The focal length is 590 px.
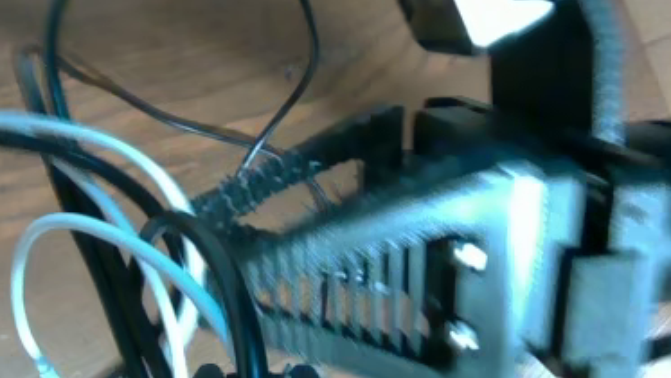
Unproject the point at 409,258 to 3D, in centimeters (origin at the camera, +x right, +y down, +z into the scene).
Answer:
(1.7, 1.6, 14.0)

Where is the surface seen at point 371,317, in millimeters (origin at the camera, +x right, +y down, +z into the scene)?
(8, 31, 145)

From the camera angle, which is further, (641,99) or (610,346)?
(641,99)

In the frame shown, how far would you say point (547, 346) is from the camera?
0.144 meters

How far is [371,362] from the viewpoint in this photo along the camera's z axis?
144mm

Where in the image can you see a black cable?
[252, 319]

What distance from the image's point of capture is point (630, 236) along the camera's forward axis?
0.134 metres

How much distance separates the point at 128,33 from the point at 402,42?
0.259 m

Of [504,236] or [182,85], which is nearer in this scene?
[504,236]

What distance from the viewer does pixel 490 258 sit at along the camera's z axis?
5.28 inches

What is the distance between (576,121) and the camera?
6.35 inches

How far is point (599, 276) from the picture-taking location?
0.443ft

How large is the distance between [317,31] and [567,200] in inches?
15.52

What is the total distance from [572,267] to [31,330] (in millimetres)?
308

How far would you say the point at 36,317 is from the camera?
1.079 feet

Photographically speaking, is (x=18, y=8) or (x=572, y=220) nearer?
(x=572, y=220)

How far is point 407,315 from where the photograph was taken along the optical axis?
5.72 inches

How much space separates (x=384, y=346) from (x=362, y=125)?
7.8cm
